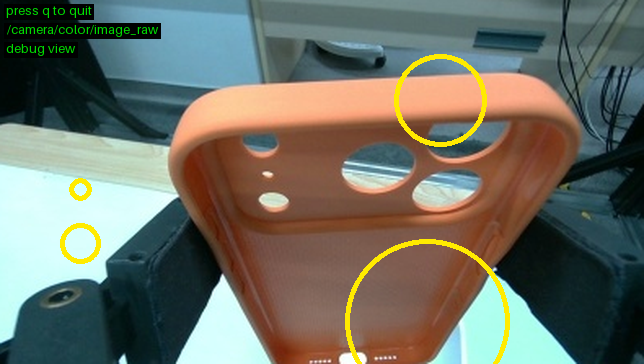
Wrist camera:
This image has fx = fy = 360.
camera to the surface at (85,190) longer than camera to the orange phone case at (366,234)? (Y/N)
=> Y.
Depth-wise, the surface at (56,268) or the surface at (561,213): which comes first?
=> The surface at (561,213).
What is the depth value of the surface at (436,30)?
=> ~1218 mm.
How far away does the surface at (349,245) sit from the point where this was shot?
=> ~90 mm.
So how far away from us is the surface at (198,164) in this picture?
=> ~67 mm.
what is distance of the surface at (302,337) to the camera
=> ~155 mm.
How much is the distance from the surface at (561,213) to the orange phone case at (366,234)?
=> ~44 mm.
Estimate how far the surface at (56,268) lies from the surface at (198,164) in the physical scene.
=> ~387 mm.
